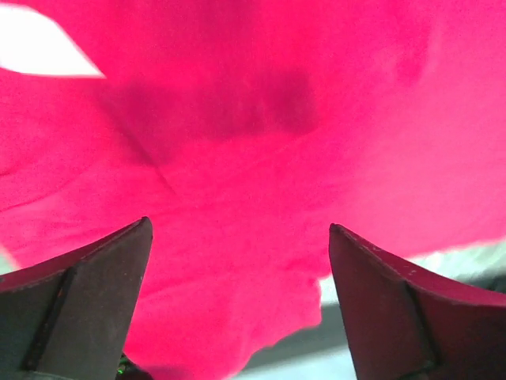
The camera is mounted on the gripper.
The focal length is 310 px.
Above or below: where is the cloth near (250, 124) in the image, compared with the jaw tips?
Above.
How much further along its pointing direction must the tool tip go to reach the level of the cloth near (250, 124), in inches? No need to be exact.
Roughly 3 in.
